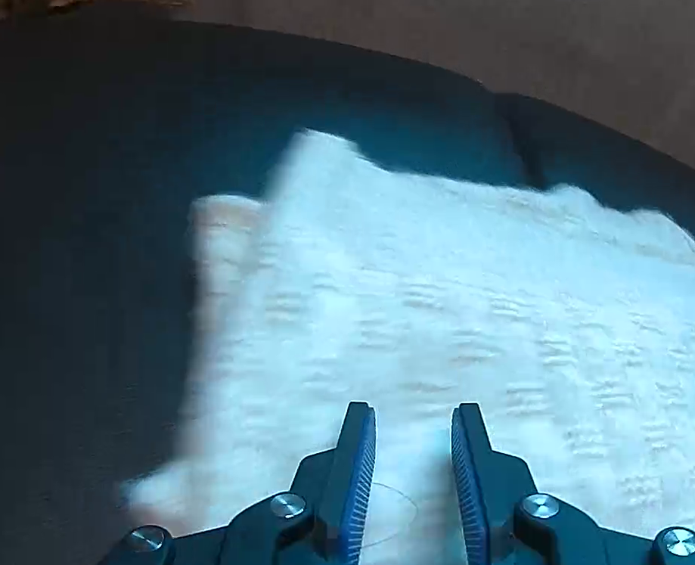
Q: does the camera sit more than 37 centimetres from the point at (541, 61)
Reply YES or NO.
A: YES.
